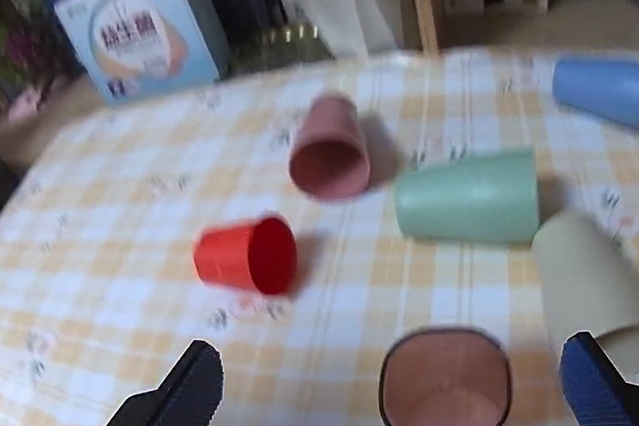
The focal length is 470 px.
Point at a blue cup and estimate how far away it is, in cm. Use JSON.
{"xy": [619, 91], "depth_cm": 39.5}
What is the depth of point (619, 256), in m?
0.275
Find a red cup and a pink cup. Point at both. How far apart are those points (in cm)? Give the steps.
Red cup: at (253, 255), depth ≈ 34.3 cm
Pink cup: at (329, 156), depth ≈ 45.1 cm
Gap across the image ≈ 10.0 cm
Depth gap = 45.1 - 34.3 = 10.8 cm
Distance = sqrt(gap across the image^2 + depth gap^2) = sqrt(10.0^2 + 10.8^2) = 14.7 cm
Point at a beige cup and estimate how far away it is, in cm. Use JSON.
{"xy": [593, 289], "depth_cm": 25.3}
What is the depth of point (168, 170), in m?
0.524
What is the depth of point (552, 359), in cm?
29.3
